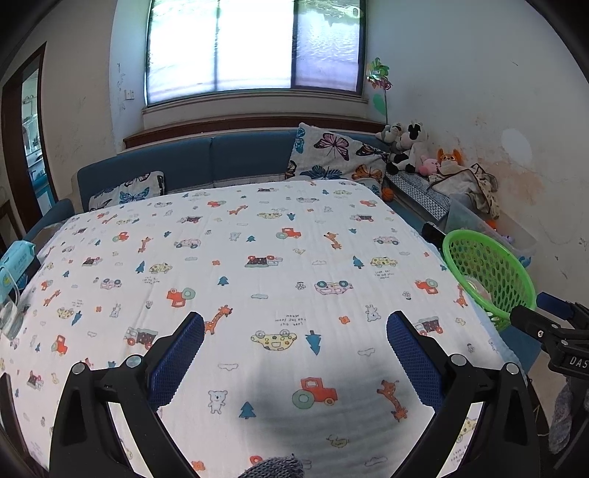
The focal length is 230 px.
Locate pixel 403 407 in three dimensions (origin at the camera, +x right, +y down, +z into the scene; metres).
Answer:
(0.114, 0.163, 0.173)

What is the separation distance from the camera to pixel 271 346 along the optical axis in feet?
0.781

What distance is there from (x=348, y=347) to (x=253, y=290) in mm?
146

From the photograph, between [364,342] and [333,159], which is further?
[333,159]

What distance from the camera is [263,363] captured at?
22.0cm

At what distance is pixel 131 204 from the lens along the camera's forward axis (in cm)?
52.4

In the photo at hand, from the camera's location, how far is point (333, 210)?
0.497 meters

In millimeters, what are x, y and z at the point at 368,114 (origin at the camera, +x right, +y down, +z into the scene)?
(708, -1289, 1793)

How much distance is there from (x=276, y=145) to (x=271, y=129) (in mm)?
213

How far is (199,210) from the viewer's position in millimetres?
485

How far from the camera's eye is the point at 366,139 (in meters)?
1.310

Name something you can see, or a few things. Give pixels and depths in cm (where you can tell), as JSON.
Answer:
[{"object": "basket", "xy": [490, 272]}, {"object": "clear container", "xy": [11, 316]}, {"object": "blue sofa", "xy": [206, 154], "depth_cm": 117.1}]

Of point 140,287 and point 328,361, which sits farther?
point 140,287

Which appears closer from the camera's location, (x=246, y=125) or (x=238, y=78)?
(x=246, y=125)

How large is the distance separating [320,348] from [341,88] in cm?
227.8

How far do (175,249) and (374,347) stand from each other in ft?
1.172

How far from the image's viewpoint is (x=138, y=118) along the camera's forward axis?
1356 mm

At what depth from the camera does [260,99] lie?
5.270ft
